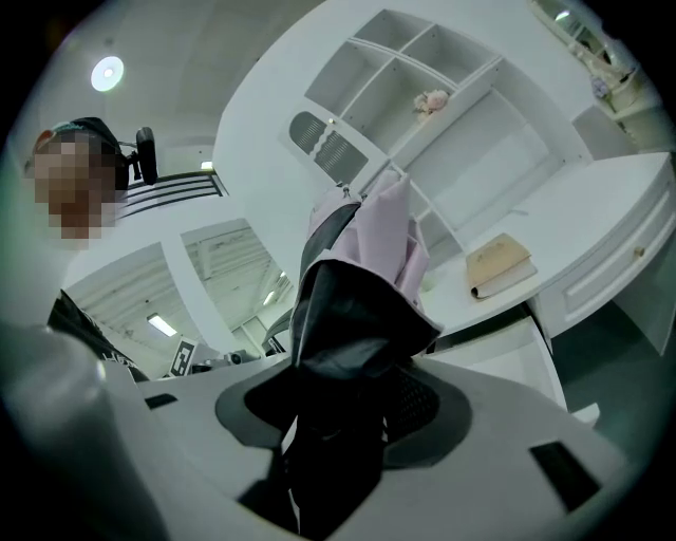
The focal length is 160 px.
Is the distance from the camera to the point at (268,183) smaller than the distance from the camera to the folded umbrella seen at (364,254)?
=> no
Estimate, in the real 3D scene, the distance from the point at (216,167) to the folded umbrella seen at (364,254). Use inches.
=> 124.1 in
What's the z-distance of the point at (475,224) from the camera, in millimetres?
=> 662 mm
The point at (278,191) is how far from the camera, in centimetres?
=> 135.8 cm
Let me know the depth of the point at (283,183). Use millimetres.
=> 1285 mm
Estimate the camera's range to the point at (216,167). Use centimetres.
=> 189.3 cm
